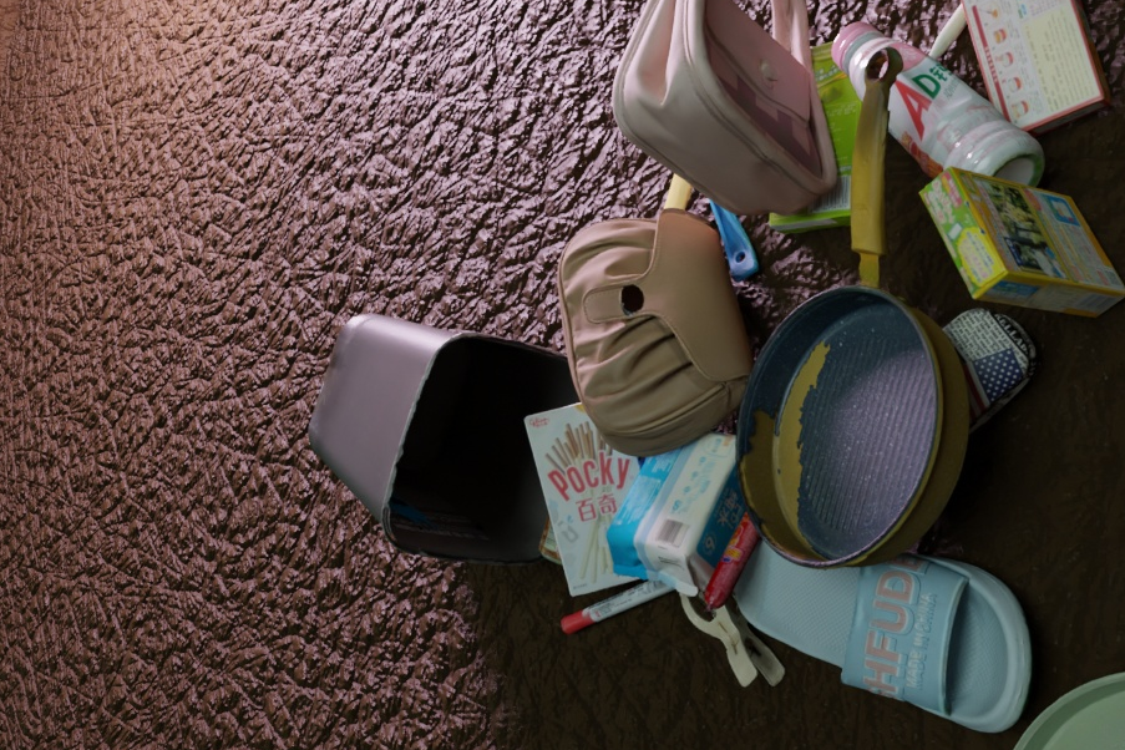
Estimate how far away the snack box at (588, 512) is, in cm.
96.7
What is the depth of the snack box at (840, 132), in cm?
94.9
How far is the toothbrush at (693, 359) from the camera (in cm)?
99.2
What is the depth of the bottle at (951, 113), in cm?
84.5
